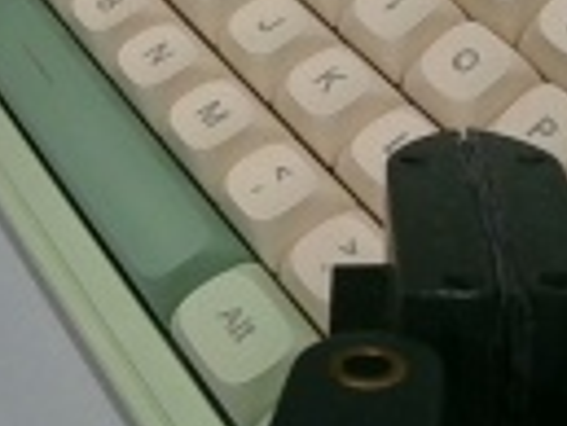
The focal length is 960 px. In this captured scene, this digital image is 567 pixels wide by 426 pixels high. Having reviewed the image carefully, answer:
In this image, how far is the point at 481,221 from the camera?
0.086 meters

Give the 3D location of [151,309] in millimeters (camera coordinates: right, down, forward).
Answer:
(-21, 15, 160)

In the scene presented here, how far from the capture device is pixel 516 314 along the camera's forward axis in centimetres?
7.3

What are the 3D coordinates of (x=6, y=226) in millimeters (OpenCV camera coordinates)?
(-51, 2, 184)

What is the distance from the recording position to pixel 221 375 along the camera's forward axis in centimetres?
14.4

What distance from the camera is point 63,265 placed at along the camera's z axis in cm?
16.8

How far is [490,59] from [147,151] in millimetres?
61

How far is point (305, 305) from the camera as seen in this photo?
147 millimetres

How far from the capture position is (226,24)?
0.180 meters

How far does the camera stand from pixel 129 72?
0.177 metres

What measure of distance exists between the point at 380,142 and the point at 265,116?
0.87 inches

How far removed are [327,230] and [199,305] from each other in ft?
0.074

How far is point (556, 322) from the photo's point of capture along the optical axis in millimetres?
72

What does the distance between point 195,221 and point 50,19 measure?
62mm

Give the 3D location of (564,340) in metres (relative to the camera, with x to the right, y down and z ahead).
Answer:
(0.022, 0.010, 0.073)

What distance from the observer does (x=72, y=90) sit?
180mm
